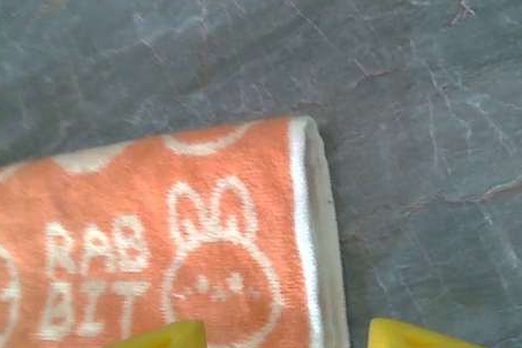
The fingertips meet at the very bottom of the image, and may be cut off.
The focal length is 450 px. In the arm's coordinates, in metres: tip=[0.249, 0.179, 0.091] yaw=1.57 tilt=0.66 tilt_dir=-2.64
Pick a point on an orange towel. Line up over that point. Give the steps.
Orange towel: pixel (52, 258)
Spot straight below the gripper: (361, 290)
Gap right in the picture ≈ -0.130 m
Gap up in the picture ≈ 0.009 m
Picture right, in the arm's axes = (cos(yaw), sin(yaw)) = (cos(1.57), sin(1.57)) = (0.001, 1.000)
Picture up, in the arm's axes = (-sin(yaw), cos(yaw)) = (-1.000, 0.001)
Move = gap right × picture right + gap up × picture up = -0.130 × (0.001, 1.000) + 0.009 × (-1.000, 0.001) = (-0.009, -0.130) m
Goal = tip + move = (0.249, 0.179) + (-0.009, -0.130) = (0.240, 0.049) m
Distance to move = √((-0.009)² + (-0.130)²) = 0.130 m
Already lined up (within 0.02 m)? 0.130 ≥ 0.02, so no
